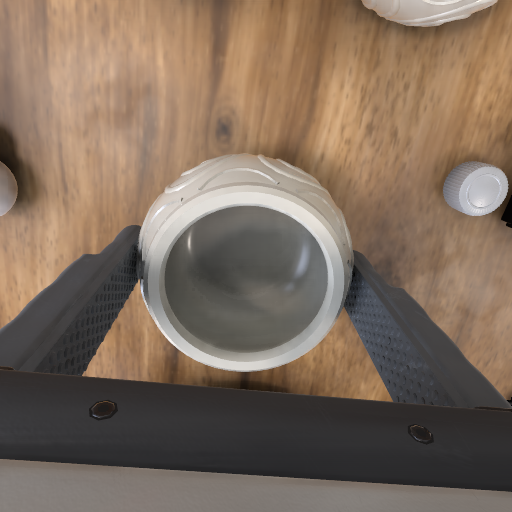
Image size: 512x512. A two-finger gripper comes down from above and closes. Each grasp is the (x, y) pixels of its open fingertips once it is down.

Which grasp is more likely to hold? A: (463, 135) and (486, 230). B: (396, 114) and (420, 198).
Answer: A

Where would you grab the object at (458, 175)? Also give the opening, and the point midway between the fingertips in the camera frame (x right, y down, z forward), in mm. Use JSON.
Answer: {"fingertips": [[450, 226], [491, 144]], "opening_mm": 53, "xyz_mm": [134, -43, 240]}

